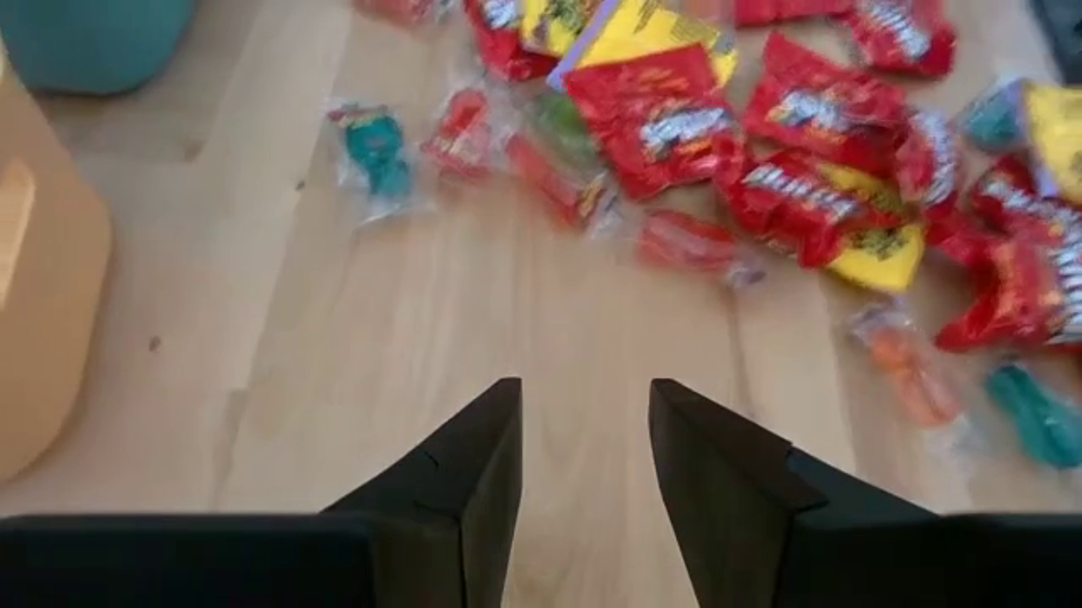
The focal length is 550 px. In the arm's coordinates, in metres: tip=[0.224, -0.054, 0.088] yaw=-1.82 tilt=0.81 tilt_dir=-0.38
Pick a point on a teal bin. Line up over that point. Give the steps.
Teal bin: at (92, 48)
Spot straight below the gripper: (538, 481)
Gap right in the image ≈ -0.183 m
Gap up in the image ≈ 0.157 m
Image right, in the arm's axes = (cos(yaw), sin(yaw)) = (cos(-1.82), sin(-1.82)) = (-0.247, -0.969)
Image up, in the arm's axes = (-sin(yaw), cos(yaw)) = (0.969, -0.247)
Move = gap right × image right + gap up × image up = -0.183 × (-0.247, -0.969) + 0.157 × (0.969, -0.247) = (0.197, 0.139) m
New position = tip + move = (0.224, -0.054) + (0.197, 0.139) = (0.421, 0.085) m
Distance to move = √(0.197² + 0.139²) = 0.241 m
Already lined up (within 0.02 m)? 0.241 ≥ 0.02, so no
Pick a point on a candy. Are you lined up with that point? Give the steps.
Candy: at (824, 108)
Spot straight below the gripper: (538, 481)
Gap right in the image ≈ 0.143 m
Gap up in the image ≈ 0.183 m
Image right, in the arm's axes = (cos(yaw), sin(yaw)) = (cos(-1.82), sin(-1.82)) = (-0.247, -0.969)
Image up, in the arm's axes = (-sin(yaw), cos(yaw)) = (0.969, -0.247)
Move = gap right × image right + gap up × image up = 0.143 × (-0.247, -0.969) + 0.183 × (0.969, -0.247) = (0.142, -0.184) m
New position = tip + move = (0.224, -0.054) + (0.142, -0.184) = (0.366, -0.238) m
Distance to move = √(0.142² + (-0.184)²) = 0.232 m
Lined up (within 0.02 m)? 0.232 ≥ 0.02, so no
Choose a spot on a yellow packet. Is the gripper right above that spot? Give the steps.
Yellow packet: at (633, 31)
Spot straight below the gripper: (538, 481)
Gap right in the image ≈ 0.045 m
Gap up in the image ≈ 0.219 m
Image right, in the arm's axes = (cos(yaw), sin(yaw)) = (cos(-1.82), sin(-1.82)) = (-0.247, -0.969)
Image up, in the arm's axes = (-sin(yaw), cos(yaw)) = (0.969, -0.247)
Move = gap right × image right + gap up × image up = 0.045 × (-0.247, -0.969) + 0.219 × (0.969, -0.247) = (0.201, -0.098) m
New position = tip + move = (0.224, -0.054) + (0.201, -0.098) = (0.425, -0.152) m
Distance to move = √(0.201² + (-0.098)²) = 0.224 m
Lined up (within 0.02 m)? 0.224 ≥ 0.02, so no
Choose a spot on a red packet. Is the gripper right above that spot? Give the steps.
Red packet: at (651, 103)
Spot straight below the gripper: (538, 481)
Gap right in the image ≈ 0.050 m
Gap up in the image ≈ 0.169 m
Image right, in the arm's axes = (cos(yaw), sin(yaw)) = (cos(-1.82), sin(-1.82)) = (-0.247, -0.969)
Image up, in the arm's axes = (-sin(yaw), cos(yaw)) = (0.969, -0.247)
Move = gap right × image right + gap up × image up = 0.050 × (-0.247, -0.969) + 0.169 × (0.969, -0.247) = (0.151, -0.090) m
New position = tip + move = (0.224, -0.054) + (0.151, -0.090) = (0.375, -0.144) m
Distance to move = √(0.151² + (-0.090)²) = 0.176 m
Lined up (within 0.02 m)? 0.176 ≥ 0.02, so no
